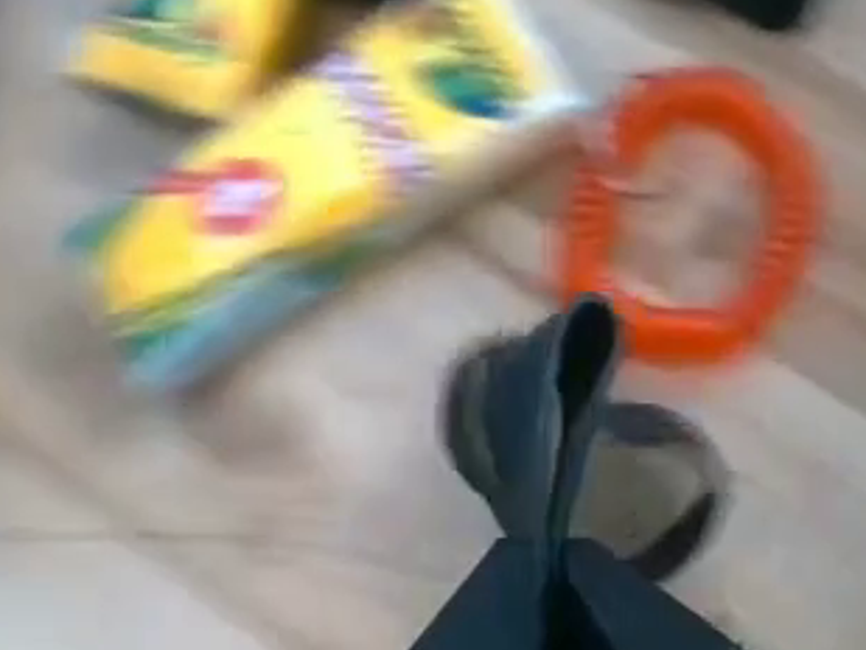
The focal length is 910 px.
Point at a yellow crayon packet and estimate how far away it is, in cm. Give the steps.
Position in the image: (441, 96)
Endpoints: (104, 313), (532, 31)
Size in the image = sqrt((532 - 104)^2 + (313 - 31)^2) = 513 px
Real size ≈ 9.3 cm
Distance = focal length * real size / size in the image = 910 * 9.3 / 513 = 16.5 cm
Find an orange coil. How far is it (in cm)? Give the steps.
Position in the image: (690, 96)
Endpoints: (611, 155), (791, 293)
Size in the image = sqrt((791 - 611)^2 + (293 - 155)^2) = 227 px
Real size ≈ 4.2 cm
Distance = focal length * real size / size in the image = 910 * 4.2 / 227 = 16.8 cm
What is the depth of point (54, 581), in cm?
17.9
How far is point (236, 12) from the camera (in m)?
0.17
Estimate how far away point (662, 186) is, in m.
0.17
